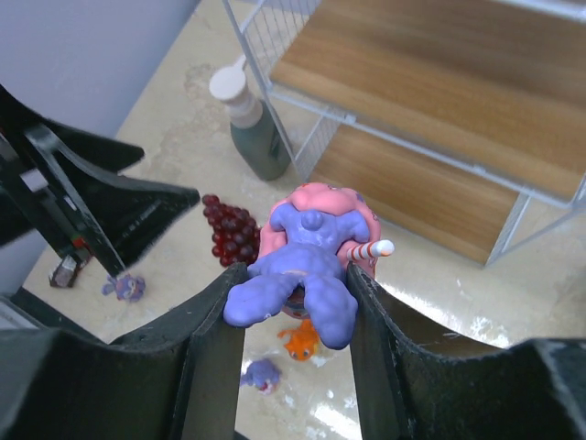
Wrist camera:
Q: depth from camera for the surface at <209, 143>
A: Its depth is about 66.1 cm.
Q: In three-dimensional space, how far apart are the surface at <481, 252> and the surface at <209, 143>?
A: 48.7 cm
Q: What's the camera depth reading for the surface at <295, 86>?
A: Estimated at 35.4 cm.
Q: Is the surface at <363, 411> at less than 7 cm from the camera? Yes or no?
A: No
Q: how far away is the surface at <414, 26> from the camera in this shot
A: Close to 34.5 cm.
